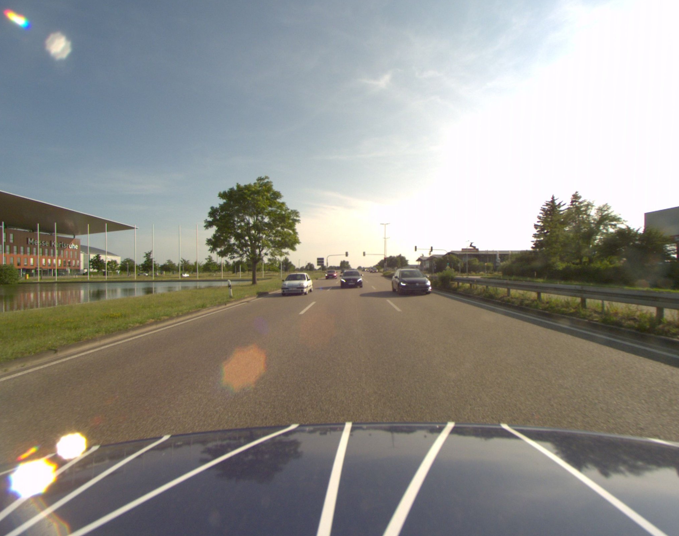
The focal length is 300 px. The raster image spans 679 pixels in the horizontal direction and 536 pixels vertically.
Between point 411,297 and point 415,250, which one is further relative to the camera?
point 415,250

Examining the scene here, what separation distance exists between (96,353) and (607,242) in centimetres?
4235

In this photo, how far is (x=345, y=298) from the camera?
16.8 metres

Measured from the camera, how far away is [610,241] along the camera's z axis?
31.5 meters

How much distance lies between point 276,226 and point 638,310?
105ft

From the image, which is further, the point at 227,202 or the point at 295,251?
the point at 295,251

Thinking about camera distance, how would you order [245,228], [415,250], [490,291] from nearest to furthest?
[490,291], [245,228], [415,250]

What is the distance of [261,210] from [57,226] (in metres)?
57.5

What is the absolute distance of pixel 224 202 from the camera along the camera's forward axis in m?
35.9

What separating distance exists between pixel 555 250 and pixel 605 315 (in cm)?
4142

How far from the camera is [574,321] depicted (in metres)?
7.56

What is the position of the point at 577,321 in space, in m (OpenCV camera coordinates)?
(6.08, 1.37, 7.54)

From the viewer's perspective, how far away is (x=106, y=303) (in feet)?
60.9

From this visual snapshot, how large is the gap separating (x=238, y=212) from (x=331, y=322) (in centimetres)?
2750

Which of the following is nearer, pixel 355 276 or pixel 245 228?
pixel 355 276

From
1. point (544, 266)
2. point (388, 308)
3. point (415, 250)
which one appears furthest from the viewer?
point (415, 250)

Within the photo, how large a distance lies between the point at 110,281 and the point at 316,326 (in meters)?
70.8

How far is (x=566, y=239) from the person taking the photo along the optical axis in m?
37.9

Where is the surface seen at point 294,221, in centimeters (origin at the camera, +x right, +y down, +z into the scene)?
(-551, -572, 3725)

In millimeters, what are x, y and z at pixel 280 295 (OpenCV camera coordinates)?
(-3910, 1844, 20247)

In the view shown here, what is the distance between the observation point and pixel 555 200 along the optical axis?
5670 cm

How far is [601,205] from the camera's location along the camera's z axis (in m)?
38.1

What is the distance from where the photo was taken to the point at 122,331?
8.35 m
